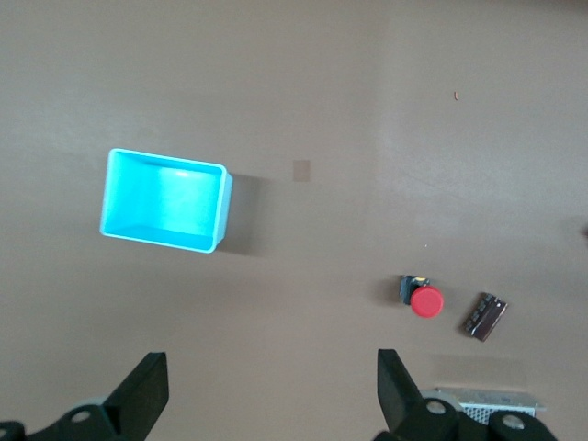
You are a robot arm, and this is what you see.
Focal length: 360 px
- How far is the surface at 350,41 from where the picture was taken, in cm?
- 47.5 cm
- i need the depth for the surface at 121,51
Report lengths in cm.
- 48.7 cm
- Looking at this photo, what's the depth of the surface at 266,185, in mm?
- 492 mm
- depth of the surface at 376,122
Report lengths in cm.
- 48.1 cm
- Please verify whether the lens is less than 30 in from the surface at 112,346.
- yep
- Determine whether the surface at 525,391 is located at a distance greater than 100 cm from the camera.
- nope
